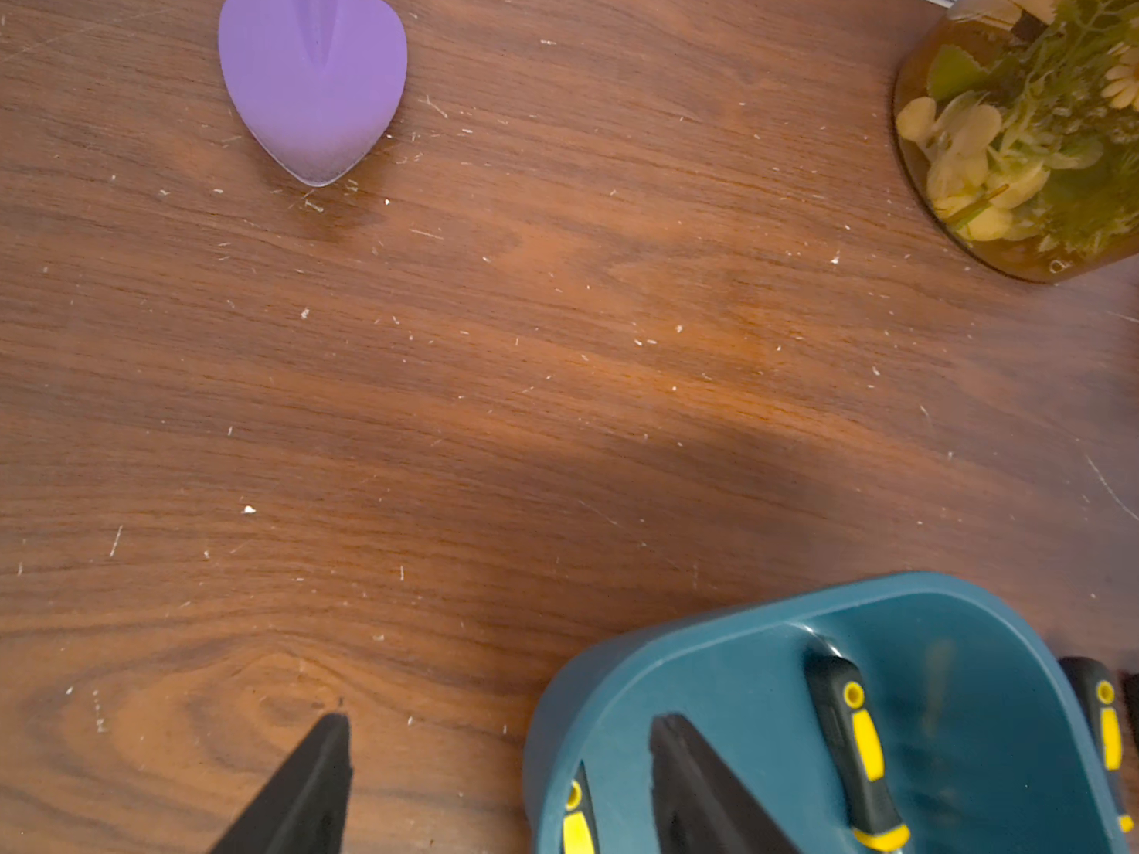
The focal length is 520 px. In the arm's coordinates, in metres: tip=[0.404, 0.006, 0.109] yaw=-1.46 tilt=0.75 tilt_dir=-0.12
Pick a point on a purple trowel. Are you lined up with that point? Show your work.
Purple trowel: at (311, 37)
Spot straight below the gripper: (440, 653)
Offset right in the picture ≈ -0.060 m
Offset up in the picture ≈ 0.224 m
Picture right, in the arm's axes = (cos(yaw), sin(yaw)) = (cos(-1.46), sin(-1.46)) = (0.111, -0.994)
Picture up, in the arm's axes = (-sin(yaw), cos(yaw)) = (0.994, 0.111)
Move = offset right × picture right + offset up × picture up = -0.060 × (0.111, -0.994) + 0.224 × (0.994, 0.111) = (0.216, 0.085) m
Goal = tip + move = (0.404, 0.006) + (0.216, 0.085) = (0.620, 0.091) m
Distance to move = √(0.216² + 0.085²) = 0.232 m
Lined up (within 0.02 m)? 0.232 ≥ 0.02, so no
